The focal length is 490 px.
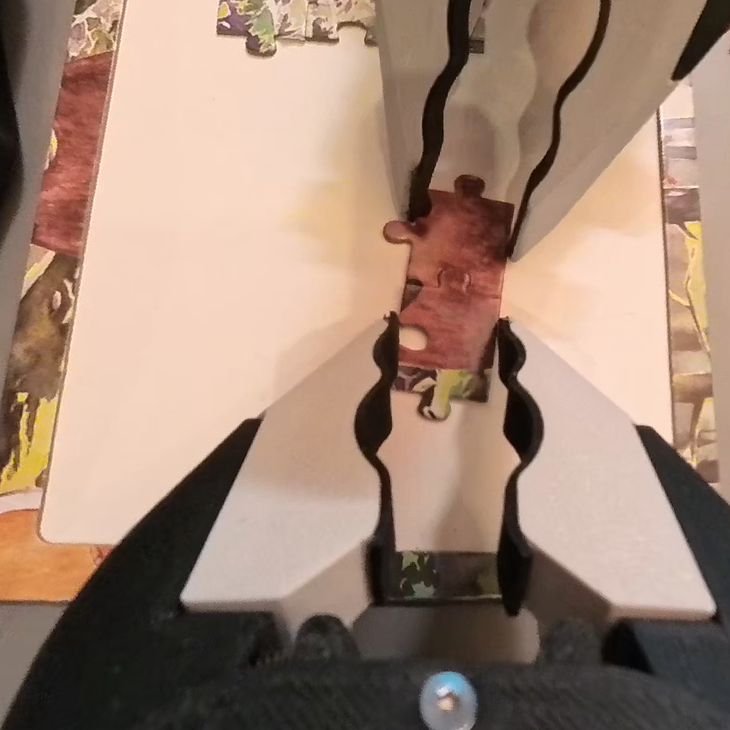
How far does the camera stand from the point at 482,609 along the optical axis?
138mm

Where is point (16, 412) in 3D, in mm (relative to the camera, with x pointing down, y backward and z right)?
(14, -166, -98)

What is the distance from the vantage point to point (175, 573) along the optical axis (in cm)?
7.2

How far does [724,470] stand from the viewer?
0.135 meters

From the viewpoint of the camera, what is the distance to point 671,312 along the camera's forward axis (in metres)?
0.145

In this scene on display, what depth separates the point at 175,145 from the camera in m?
0.176

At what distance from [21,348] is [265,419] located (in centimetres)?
11.0

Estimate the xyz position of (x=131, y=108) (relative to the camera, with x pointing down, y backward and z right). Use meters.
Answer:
(-0.085, -0.180, -0.073)

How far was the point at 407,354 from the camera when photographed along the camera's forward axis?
0.154 m

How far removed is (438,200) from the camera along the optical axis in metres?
0.162

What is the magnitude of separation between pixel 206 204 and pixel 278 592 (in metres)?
0.137

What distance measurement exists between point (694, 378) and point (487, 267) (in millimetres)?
76

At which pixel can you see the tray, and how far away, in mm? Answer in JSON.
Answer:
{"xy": [246, 223], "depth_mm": 168}

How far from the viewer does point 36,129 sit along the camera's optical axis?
0.182m
